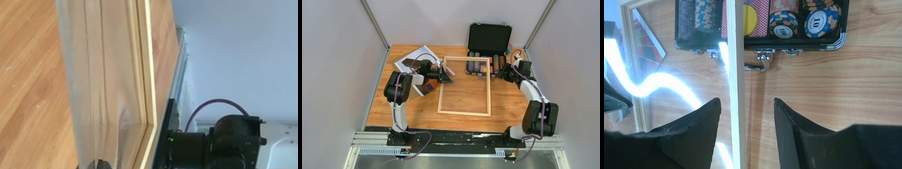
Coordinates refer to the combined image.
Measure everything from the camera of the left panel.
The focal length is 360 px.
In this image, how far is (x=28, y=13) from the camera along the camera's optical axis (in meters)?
0.243

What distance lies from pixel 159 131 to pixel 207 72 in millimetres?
339

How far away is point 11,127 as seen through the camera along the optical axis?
21.7cm

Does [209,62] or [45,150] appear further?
[209,62]

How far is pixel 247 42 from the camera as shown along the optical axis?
32.83 inches

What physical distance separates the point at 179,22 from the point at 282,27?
20.8 cm

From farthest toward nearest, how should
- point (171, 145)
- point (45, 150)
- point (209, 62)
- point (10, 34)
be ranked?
point (209, 62), point (171, 145), point (45, 150), point (10, 34)

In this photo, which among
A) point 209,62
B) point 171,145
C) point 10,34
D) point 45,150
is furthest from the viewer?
point 209,62

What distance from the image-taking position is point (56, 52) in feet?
0.916

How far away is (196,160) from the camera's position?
589 millimetres

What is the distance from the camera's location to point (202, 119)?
37.71 inches

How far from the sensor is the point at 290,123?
0.961m

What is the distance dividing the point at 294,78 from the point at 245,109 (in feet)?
0.459

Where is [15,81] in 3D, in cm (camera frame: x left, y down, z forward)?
(8.5, -0.2, 22.4)

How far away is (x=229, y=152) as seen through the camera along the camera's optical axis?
554 millimetres

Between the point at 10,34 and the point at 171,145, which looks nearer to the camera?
the point at 10,34

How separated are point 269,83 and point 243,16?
19.1 cm

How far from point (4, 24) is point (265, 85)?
772 mm

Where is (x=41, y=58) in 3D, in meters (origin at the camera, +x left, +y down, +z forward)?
(0.077, -0.019, 0.256)

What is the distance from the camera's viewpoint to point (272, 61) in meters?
0.857

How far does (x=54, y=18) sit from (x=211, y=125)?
2.429 ft

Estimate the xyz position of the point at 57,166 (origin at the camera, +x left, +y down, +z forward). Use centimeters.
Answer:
(7.1, 6.3, 27.0)
